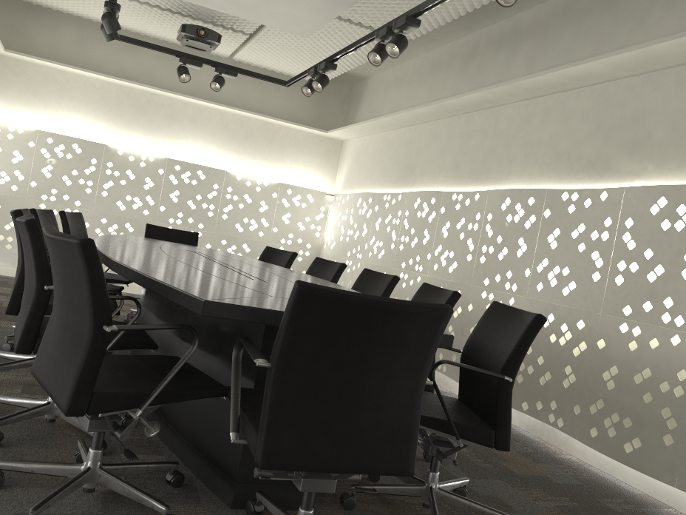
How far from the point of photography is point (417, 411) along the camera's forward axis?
5.49 feet

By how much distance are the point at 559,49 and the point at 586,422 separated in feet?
7.43

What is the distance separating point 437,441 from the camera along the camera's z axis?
2221 millimetres

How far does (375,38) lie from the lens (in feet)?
12.0

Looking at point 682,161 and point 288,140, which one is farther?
point 288,140

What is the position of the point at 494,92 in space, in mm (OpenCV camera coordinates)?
(990, -1073, 4289)

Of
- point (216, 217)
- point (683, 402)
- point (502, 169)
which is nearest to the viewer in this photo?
point (683, 402)

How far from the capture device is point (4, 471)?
1.95 meters

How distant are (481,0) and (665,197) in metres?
1.77

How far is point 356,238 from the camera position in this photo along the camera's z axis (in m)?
6.37

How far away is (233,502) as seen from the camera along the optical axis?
200 cm

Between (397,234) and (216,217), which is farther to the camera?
(216,217)

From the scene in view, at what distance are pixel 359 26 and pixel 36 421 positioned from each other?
363 cm

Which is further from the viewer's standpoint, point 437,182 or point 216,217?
point 216,217

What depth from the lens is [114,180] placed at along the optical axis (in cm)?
634

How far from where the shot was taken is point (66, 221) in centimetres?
410

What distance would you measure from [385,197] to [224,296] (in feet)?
14.4

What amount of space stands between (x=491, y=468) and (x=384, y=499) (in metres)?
0.81

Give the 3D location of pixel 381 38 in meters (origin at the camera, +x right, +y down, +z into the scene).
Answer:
(0.21, -1.21, 3.62)

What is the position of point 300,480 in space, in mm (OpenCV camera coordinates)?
(-109, 571, 1678)

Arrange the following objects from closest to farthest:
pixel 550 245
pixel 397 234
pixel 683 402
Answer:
1. pixel 683 402
2. pixel 550 245
3. pixel 397 234

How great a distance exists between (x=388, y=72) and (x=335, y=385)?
539cm

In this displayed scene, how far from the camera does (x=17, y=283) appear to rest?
2749 millimetres
